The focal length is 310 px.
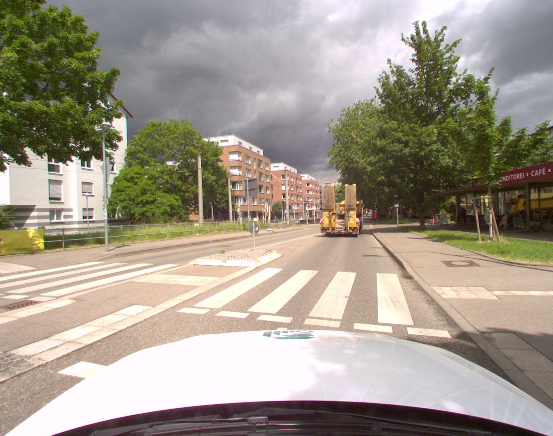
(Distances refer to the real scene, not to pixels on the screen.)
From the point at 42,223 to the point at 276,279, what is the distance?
30214 millimetres

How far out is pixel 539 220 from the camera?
18900 mm

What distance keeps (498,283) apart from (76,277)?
9.98 meters

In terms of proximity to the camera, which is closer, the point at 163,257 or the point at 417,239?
the point at 163,257

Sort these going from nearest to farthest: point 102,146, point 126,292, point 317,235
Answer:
point 126,292 < point 102,146 < point 317,235

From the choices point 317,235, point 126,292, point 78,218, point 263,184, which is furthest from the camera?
point 263,184

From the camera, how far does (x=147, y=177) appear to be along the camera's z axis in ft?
114

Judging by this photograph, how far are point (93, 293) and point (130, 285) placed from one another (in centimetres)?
75

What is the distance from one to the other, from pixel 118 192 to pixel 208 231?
1493 centimetres

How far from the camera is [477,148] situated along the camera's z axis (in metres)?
12.2

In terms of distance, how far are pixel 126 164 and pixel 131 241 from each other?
930 inches

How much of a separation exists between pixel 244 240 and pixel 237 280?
40.1 ft

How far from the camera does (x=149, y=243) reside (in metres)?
16.5

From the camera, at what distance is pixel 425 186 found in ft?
71.4

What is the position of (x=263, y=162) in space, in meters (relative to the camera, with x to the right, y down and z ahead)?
(-2.91, -12.64, 70.96)

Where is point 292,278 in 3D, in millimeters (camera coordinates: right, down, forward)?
(410, 1462, 7645)

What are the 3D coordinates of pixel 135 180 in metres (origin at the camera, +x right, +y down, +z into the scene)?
(-15.23, -4.01, 34.04)

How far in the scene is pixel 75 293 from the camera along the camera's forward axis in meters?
6.64

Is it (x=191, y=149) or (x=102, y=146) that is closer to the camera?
(x=102, y=146)

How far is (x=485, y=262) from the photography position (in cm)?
824

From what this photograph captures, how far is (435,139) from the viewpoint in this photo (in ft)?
74.8

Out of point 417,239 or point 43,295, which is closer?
point 43,295

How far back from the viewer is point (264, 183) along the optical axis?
71.0m
